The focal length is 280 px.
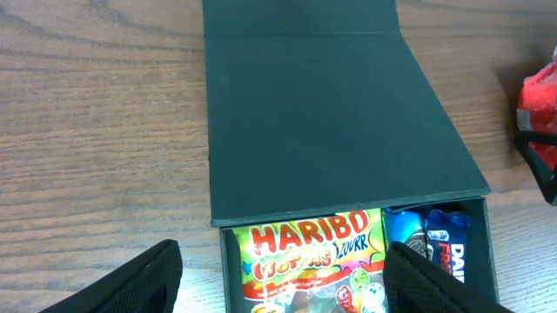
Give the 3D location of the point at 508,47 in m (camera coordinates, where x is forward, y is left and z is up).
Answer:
(0.320, -0.261, 0.125)

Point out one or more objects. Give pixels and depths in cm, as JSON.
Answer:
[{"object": "Haribo packet", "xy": [305, 253], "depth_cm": 23.1}]

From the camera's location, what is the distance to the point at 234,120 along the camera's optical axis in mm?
213

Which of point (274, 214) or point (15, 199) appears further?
point (15, 199)

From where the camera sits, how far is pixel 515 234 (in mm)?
301

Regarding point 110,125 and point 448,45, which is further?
point 448,45

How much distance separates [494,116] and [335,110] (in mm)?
207

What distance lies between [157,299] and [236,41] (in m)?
0.232

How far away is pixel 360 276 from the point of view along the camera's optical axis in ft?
0.813

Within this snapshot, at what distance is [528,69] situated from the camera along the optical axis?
1.057 ft

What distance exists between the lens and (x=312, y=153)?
0.206 meters

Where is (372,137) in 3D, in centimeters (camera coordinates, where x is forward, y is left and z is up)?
(21.9, -7.1, 1.5)

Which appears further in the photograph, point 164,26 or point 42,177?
point 164,26

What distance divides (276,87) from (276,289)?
0.166 metres

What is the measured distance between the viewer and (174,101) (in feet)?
0.826

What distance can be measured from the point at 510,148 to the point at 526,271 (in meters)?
0.133

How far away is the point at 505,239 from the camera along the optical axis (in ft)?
0.979

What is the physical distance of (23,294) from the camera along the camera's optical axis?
0.220 meters
